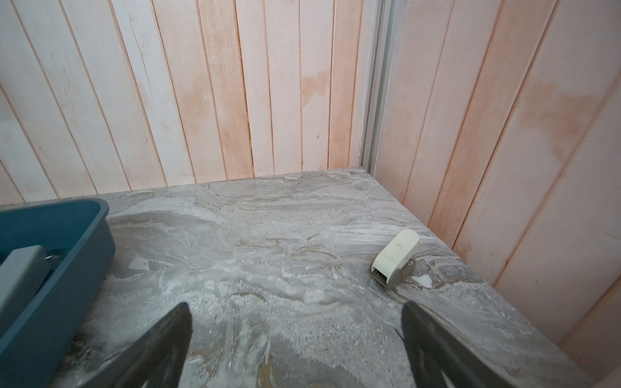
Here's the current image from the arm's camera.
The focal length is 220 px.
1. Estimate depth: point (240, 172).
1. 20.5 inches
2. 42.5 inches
1.
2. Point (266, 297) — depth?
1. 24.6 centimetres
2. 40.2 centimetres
1.
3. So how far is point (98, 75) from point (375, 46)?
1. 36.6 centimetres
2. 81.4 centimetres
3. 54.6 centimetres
3.
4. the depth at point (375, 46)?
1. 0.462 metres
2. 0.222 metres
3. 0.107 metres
1.
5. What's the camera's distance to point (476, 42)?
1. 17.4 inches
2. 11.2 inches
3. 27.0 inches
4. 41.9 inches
2.
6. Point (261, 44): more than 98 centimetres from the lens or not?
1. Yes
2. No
2.
